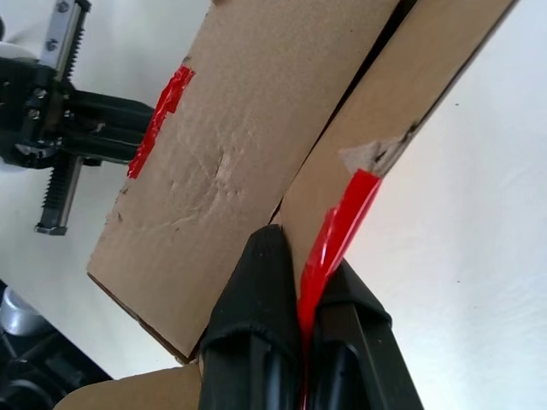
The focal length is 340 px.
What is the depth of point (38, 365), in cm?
34.1
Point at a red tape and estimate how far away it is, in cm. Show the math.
Position in the image: (172, 94)
Opposite edges: (129, 177), (186, 68)
Size in the image = sqrt((186 - 129)^2 + (177 - 68)^2) = 123 px
Real size ≈ 4.3 cm
Distance from the camera = focal length * real size / size in the image = 340 * 4.3 / 123 = 11.9 cm
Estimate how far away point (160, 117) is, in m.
0.117
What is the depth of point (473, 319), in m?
0.180
